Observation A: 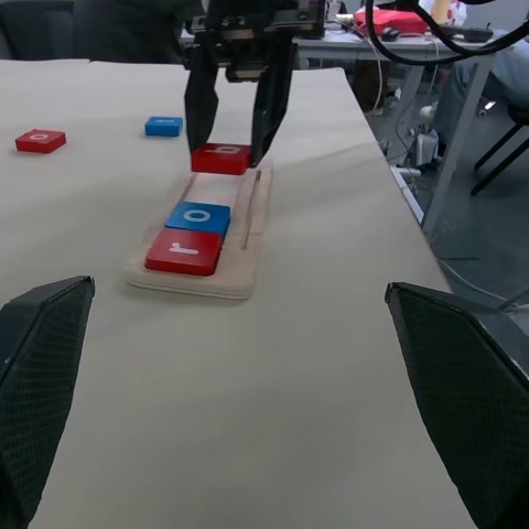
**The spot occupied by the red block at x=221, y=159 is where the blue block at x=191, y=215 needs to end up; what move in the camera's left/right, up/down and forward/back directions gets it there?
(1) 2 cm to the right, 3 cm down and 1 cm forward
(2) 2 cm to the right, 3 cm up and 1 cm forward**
2

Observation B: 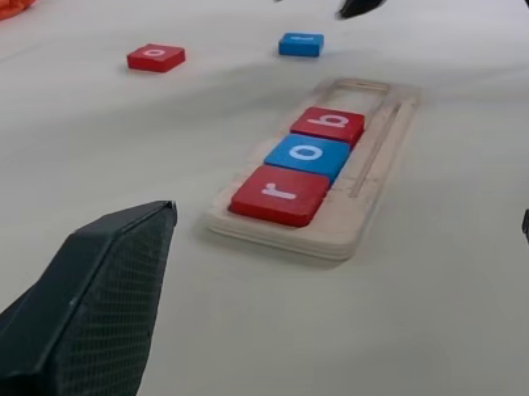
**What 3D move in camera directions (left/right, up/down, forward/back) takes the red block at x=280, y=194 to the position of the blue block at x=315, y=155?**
1 cm to the right, 2 cm up and 3 cm forward.

